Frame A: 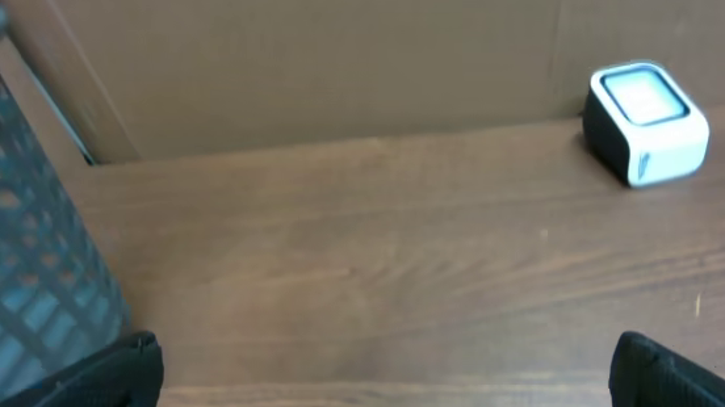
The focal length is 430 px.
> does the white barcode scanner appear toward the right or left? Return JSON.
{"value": "right"}
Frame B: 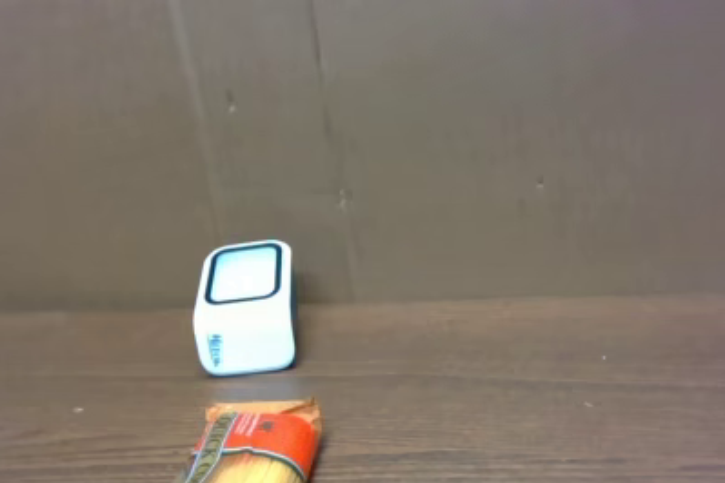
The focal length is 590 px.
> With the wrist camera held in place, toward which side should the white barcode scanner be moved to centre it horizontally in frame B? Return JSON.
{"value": "right"}
